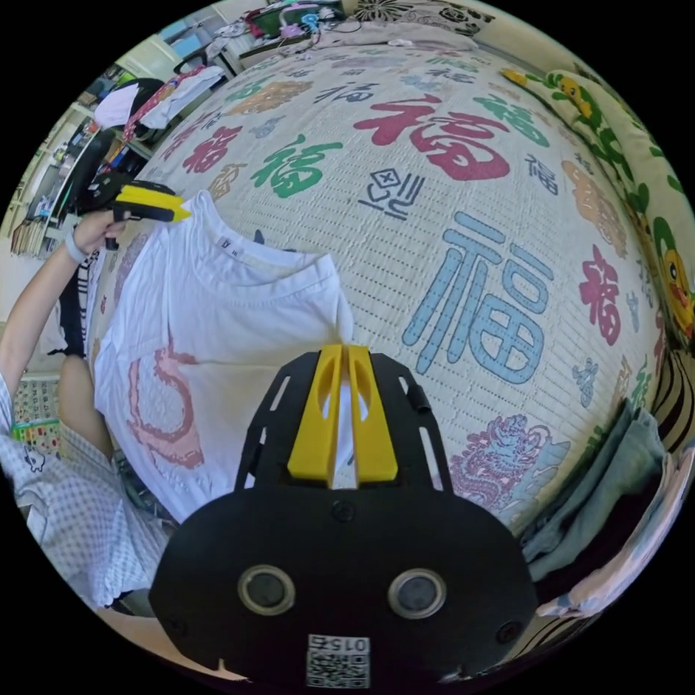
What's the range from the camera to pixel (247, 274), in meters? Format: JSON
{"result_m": 0.194}
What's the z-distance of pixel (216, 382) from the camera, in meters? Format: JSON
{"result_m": 0.200}
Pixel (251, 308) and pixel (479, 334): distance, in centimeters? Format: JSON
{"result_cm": 21.6}
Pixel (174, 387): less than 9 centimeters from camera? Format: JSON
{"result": false}
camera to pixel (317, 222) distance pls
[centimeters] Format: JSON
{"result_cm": 18.3}
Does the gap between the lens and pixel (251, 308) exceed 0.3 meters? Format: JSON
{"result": false}
